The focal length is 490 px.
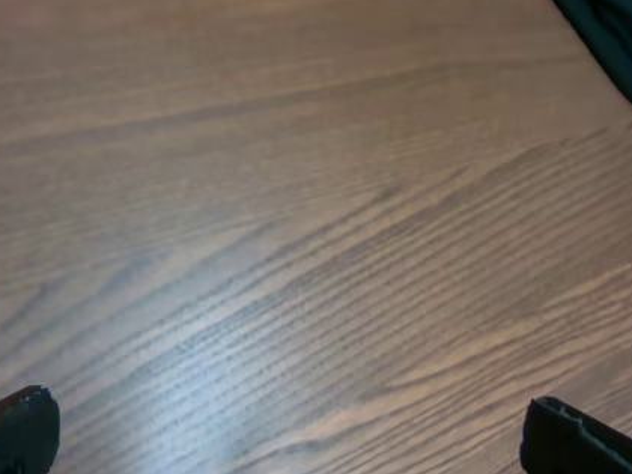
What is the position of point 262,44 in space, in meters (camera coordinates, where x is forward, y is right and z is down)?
(0.375, -0.041, -0.148)

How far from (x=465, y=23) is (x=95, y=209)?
1.280 feet

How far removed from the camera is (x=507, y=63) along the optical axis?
474 mm

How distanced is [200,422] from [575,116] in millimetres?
437

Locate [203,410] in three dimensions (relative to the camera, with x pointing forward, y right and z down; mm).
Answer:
(251, -58, 90)

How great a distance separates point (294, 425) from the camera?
0.866ft

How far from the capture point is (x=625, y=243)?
1.389ft

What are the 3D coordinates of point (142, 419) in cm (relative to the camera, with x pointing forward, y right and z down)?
(23.9, -8.7, 9.1)

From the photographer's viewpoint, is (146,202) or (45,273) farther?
(146,202)

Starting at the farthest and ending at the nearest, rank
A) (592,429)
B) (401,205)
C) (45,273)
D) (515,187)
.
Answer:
1. (515,187)
2. (401,205)
3. (45,273)
4. (592,429)

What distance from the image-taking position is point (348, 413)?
0.277 meters

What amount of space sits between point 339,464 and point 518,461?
11.9 cm

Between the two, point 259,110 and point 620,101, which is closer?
point 259,110

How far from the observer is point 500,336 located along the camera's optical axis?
1.106 feet

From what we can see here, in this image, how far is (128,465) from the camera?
0.749ft

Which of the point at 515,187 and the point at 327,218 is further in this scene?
the point at 515,187

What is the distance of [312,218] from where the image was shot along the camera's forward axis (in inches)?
12.75

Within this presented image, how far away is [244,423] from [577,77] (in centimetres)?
47.3

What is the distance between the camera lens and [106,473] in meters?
0.223

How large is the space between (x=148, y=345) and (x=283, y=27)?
270mm

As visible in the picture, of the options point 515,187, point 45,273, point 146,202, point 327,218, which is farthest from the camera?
point 515,187

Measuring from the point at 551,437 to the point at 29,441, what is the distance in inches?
3.64

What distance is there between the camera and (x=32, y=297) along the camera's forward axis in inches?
9.60
